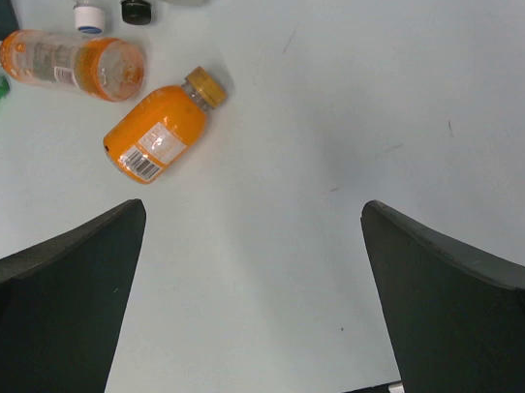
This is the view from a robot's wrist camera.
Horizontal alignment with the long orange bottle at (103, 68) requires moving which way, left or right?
Left, no doubt.
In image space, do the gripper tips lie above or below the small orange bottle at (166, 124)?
The gripper tips appear below the small orange bottle at (166, 124) in the image.
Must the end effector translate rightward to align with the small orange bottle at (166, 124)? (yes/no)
No
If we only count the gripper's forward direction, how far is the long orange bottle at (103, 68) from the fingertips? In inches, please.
Approx. 8.7 inches.
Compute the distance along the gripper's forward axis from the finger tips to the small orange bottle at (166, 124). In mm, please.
155 millimetres from the fingertips.
